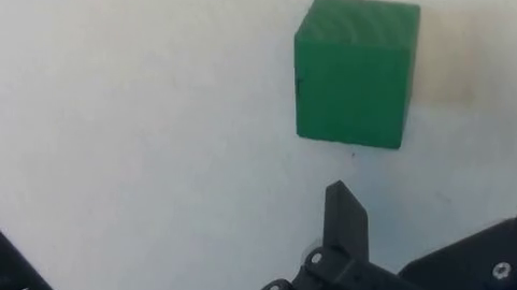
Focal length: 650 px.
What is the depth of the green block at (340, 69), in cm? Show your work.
Actual span ≈ 5.0 cm
Edge pixels: (294, 64), (412, 78)
Apparent span = √((412 - 294)² + (78 - 64)²) = 119 px
Distance from the camera = focal length · actual span / apparent span = 650 · 5.0 / 119 = 27.3 cm
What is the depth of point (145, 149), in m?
0.39
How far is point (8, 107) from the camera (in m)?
0.38
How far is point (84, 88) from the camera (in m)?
0.36
